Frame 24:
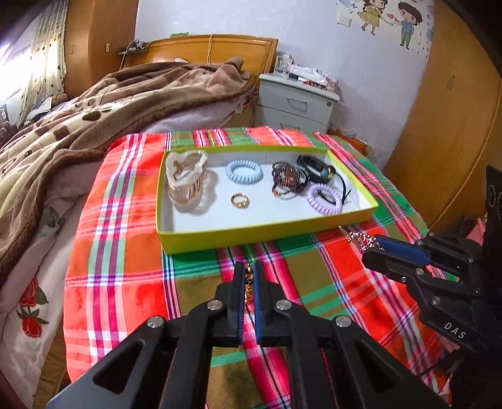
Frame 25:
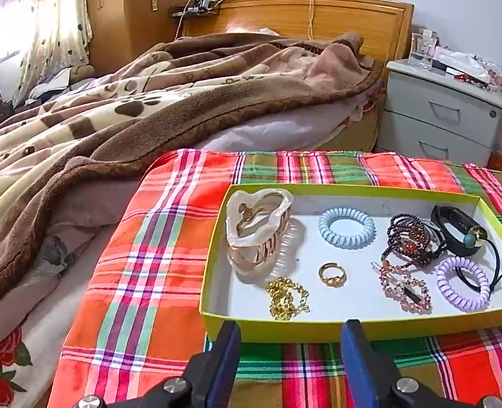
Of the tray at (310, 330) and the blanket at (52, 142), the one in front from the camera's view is the tray.
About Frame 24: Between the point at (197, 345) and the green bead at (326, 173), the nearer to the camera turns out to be the point at (197, 345).
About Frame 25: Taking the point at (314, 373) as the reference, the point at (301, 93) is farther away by 49.7 cm.
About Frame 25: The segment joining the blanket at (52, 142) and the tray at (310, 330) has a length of 79.6 cm.
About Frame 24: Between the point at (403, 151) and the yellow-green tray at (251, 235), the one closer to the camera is the yellow-green tray at (251, 235).
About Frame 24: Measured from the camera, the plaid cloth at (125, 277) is 14.8 cm away.
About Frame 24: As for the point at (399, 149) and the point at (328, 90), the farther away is the point at (399, 149).
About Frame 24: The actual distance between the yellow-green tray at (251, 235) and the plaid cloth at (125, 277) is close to 13.0 cm.
